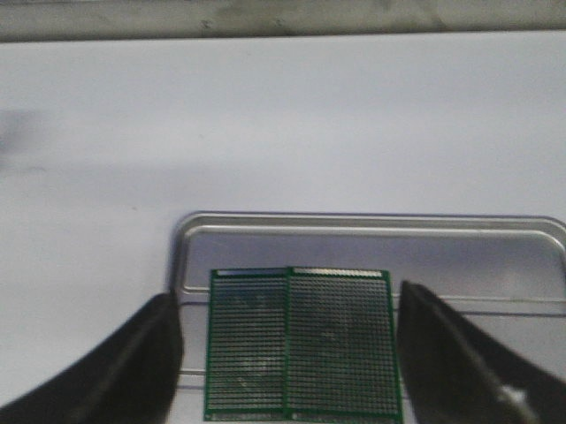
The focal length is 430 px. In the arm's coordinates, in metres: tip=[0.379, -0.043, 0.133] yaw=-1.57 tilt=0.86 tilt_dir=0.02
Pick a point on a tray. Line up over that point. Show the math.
Tray: pixel (496, 267)
Spot straight below the gripper: (299, 381)
Gap right in the image ≈ 0.115 m
Gap up in the image ≈ 0.059 m
Image right, in the arm's axes = (cos(yaw), sin(yaw)) = (cos(-1.57), sin(-1.57)) = (0.001, -1.000)
Image up, in the arm's axes = (-sin(yaw), cos(yaw)) = (1.000, 0.001)
Move = gap right × image right + gap up × image up = 0.115 × (0.001, -1.000) + 0.059 × (1.000, 0.001) = (0.059, -0.115) m
Goal = tip + move = (0.379, -0.043) + (0.059, -0.115) = (0.438, -0.158) m
Length of the move = √(0.059² + (-0.115)²) = 0.129 m
Lined up to begin with (within 0.02 m)? 0.129 ≥ 0.02, so no
